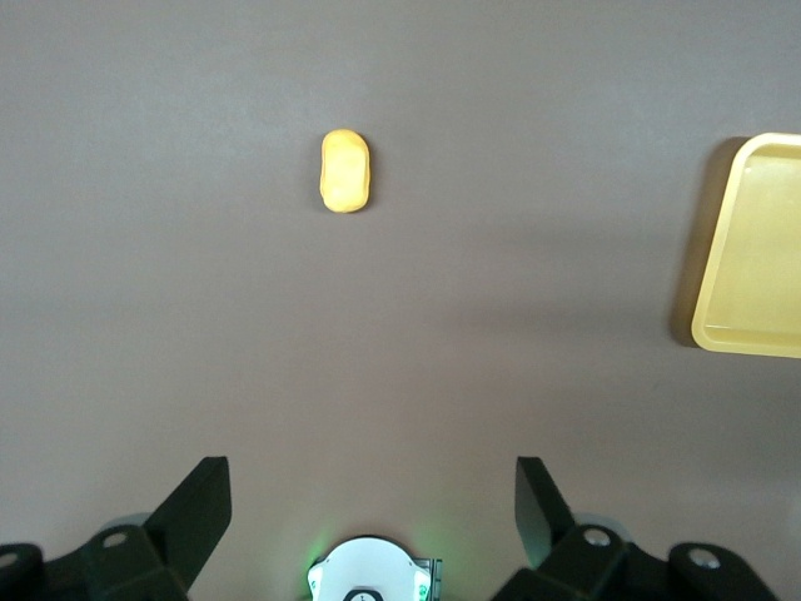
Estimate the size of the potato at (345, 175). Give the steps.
Physical span ≈ 9.1 cm
Endpoints: (345, 129), (345, 213)
Apparent span = 213 − 129 = 84 px
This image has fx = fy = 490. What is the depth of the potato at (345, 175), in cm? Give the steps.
Depth = focal length × physical span / apparent span = 490 × 9.1 / 84 = 53.1 cm
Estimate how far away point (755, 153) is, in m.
0.559
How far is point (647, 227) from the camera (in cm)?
59.2
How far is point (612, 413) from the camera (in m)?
0.656
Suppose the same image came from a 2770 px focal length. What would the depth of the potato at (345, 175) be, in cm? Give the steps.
Depth = focal length × physical span / apparent span = 2770 × 9.1 / 84 = 300.1 cm
